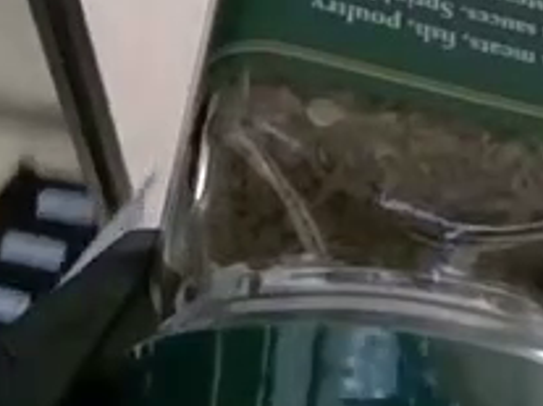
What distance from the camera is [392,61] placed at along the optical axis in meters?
0.077

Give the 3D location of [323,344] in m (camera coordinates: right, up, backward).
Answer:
(0.004, -0.011, -0.067)

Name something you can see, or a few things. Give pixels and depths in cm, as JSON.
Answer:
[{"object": "green spice jar", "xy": [421, 14], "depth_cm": 8.0}]

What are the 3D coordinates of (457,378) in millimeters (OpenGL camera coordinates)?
(14, -13, -67)

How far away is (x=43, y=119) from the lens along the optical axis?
1.516 metres

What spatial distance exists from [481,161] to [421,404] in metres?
0.022

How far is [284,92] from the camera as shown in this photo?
75 mm

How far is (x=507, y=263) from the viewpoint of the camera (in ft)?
0.247

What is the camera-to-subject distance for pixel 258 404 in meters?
0.065

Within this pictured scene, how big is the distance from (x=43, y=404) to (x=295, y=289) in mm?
22

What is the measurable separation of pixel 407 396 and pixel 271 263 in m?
0.017

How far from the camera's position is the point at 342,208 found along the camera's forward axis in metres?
0.074

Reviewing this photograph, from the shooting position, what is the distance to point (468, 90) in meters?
0.077

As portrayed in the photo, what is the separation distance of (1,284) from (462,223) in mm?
471

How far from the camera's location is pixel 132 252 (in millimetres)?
97
